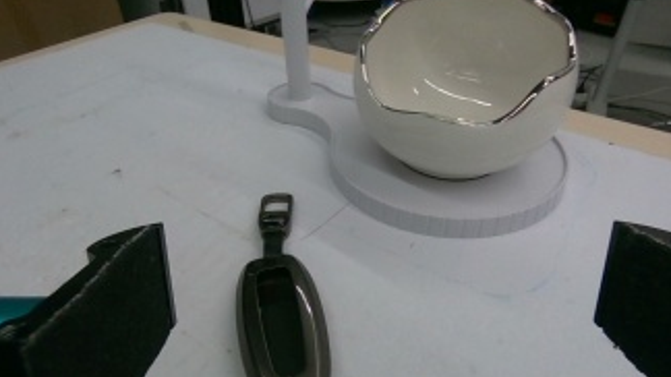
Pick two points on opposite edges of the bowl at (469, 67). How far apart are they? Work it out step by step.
Real size ≈ 12.2 cm
Edges: (355, 79), (574, 79)
Apparent size = 574 − 355 = 219 px
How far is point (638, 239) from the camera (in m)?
0.077
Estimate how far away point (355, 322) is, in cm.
22.8
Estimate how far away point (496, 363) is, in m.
0.207
